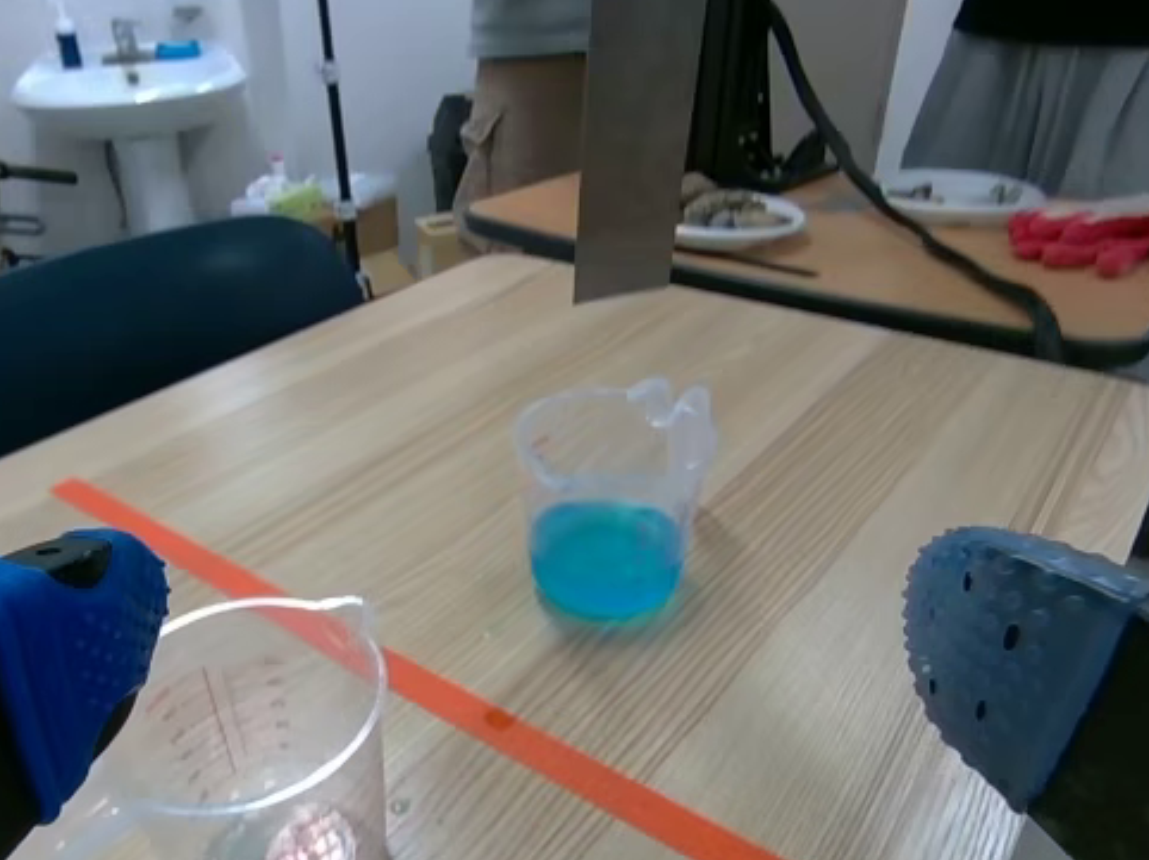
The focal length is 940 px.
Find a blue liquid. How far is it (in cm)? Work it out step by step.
Location: (606, 558)
Edges: (532, 562), (680, 562)
Size in pixels = 680 - 532 = 148 px
Physical size ≈ 7.0 cm
Depth = focal length × physical size / size in pixels = 940 × 7.0 / 148 = 44.5 cm
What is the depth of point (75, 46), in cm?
240.1
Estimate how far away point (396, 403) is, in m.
0.666
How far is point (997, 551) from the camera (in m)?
0.096
